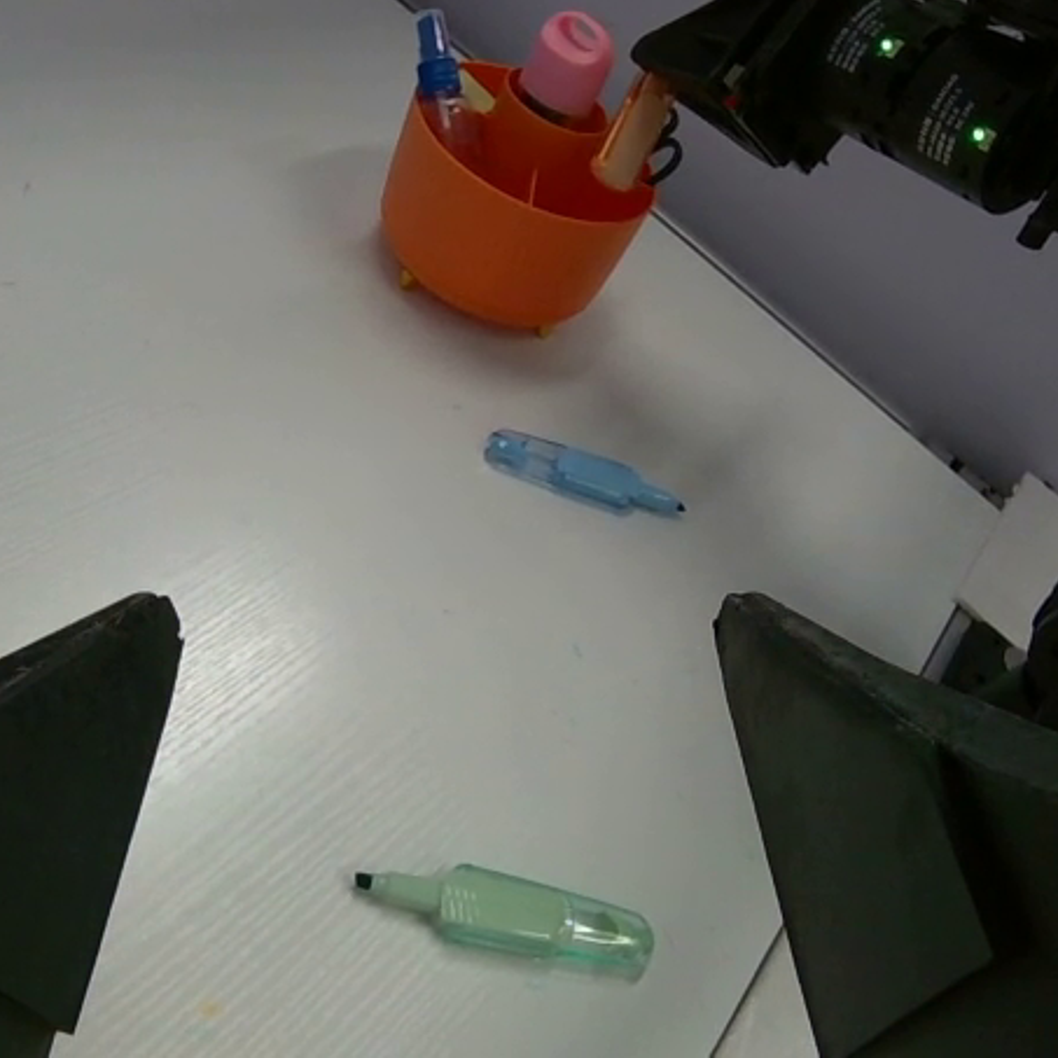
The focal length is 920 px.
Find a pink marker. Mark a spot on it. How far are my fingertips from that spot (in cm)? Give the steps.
Where the fingertips would meet: at (444, 610), depth ≈ 14.9 cm
Pink marker: at (571, 64), depth ≈ 45.6 cm
Ahead = object depth - fingertip depth = 45.6 - 14.9 = 30.7 cm
Right of the fingertips ≈ 5.1 cm
Down from the fingertips ≈ -24.0 cm
Straight-line distance = √(ahead² + right² + down²) = √(30.7² + 5.1² + (-24.0)²) = 39.3 cm
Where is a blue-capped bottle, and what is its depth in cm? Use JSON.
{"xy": [440, 89], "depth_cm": 47.7}
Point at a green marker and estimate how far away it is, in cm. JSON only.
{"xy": [477, 907], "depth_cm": 32.9}
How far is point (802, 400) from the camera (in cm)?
62.6
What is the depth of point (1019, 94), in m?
0.326
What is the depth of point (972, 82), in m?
0.337
